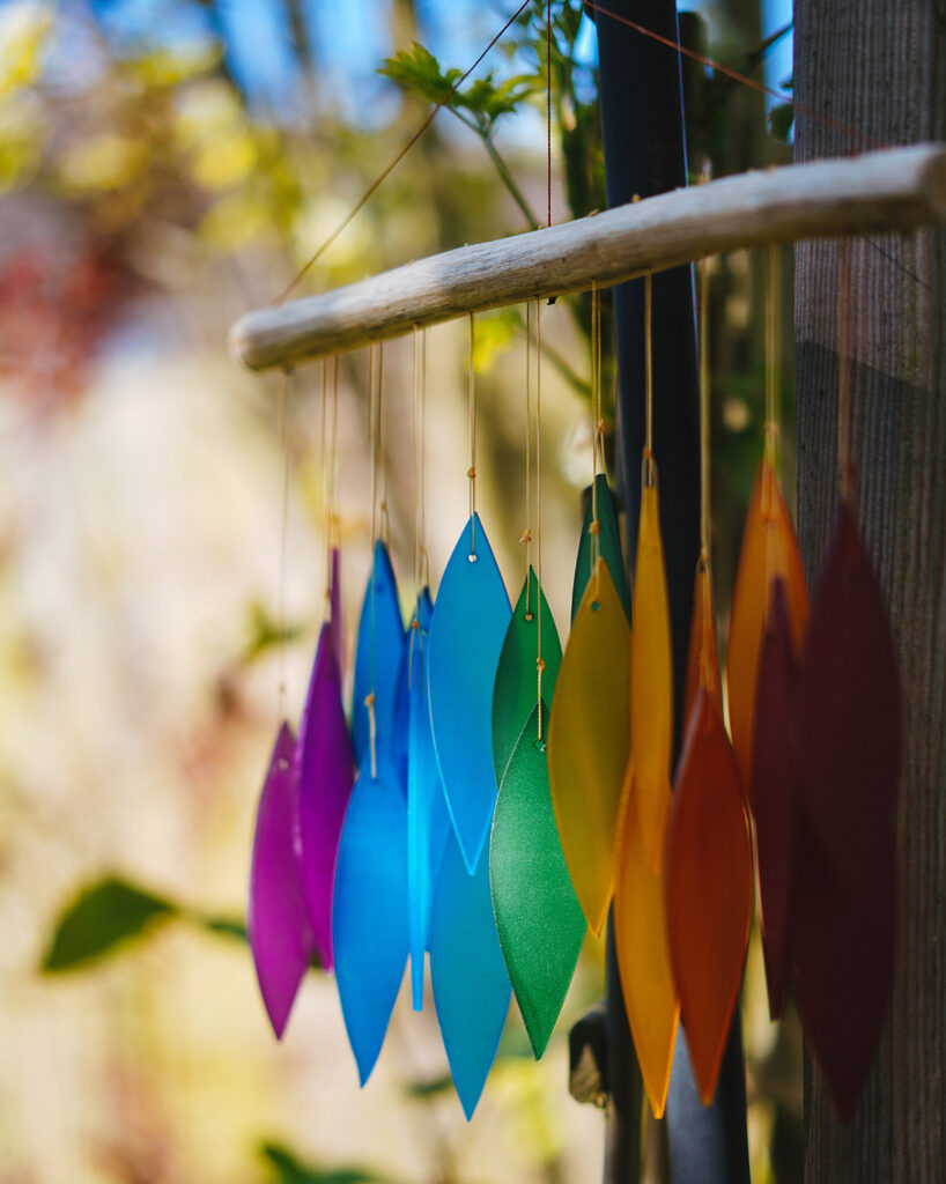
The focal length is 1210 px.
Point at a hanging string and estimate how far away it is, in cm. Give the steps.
Location: (539, 503)
Opposite edges: (539, 301), (539, 741)
Span in pixels = 741 - 301 = 440 px
Actual span: about 12.1 cm
Distance = focal length * actual span / span in pixels = 1210 * 12.1 / 440 = 33.3 cm
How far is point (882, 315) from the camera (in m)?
0.340
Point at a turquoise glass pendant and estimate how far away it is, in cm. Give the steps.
Location: (421, 801)
Opposite edges: (421, 1007), (426, 589)
Span in pixels = sqrt((426 - 421)^2 + (1007 - 589)^2) = 418 px
Actual span: about 12.8 cm
Distance = focal length * actual span / span in pixels = 1210 * 12.8 / 418 = 37.1 cm
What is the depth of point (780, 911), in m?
0.282
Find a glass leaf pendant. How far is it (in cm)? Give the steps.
Location: (706, 889)
Opposite edges: (702, 690), (706, 1102)
Span in pixels = sqrt((706 - 702)^2 + (1102 - 690)^2) = 412 px
Actual span: about 10.2 cm
Distance = focal length * actual span / span in pixels = 1210 * 10.2 / 412 = 30.0 cm
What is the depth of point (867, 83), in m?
0.340
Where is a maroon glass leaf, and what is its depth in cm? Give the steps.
Location: (776, 789)
Opposite edges: (776, 579), (776, 1016)
Span in pixels = 1016 - 579 = 437 px
Actual span: about 10.3 cm
Distance = focal length * actual span / span in pixels = 1210 * 10.3 / 437 = 28.5 cm
